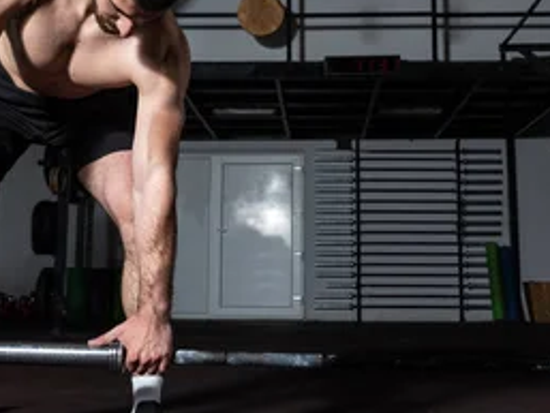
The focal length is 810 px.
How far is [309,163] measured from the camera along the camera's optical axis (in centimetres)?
614

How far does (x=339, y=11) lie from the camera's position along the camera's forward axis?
5641 millimetres

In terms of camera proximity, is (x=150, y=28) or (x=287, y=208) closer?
(x=150, y=28)

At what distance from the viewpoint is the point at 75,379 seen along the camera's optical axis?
2531 mm

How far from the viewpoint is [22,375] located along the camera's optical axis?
105 inches

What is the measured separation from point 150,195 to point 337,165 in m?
4.77

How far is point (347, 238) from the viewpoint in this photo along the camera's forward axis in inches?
236

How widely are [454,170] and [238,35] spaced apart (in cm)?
186

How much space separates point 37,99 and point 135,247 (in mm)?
335

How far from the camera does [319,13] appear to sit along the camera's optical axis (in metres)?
5.58

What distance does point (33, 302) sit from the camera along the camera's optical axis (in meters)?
5.84

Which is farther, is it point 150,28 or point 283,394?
point 283,394

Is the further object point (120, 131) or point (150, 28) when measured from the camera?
point (120, 131)

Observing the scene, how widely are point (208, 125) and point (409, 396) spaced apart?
3.78 meters

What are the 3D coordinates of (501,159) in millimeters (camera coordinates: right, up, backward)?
(1700, 357, -5975)

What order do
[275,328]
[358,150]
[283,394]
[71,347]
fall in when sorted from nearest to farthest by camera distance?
1. [71,347]
2. [283,394]
3. [275,328]
4. [358,150]

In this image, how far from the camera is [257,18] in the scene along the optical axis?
5.38m

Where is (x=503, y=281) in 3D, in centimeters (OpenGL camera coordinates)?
(162, -52, -573)

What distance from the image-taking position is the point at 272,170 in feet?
20.3

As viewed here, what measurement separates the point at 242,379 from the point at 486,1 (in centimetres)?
401

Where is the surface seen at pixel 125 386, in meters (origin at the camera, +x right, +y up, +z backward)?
(-0.43, -0.51, -2.39)

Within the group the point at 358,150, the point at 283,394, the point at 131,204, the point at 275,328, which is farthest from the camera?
the point at 358,150

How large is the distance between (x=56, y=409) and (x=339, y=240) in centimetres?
415
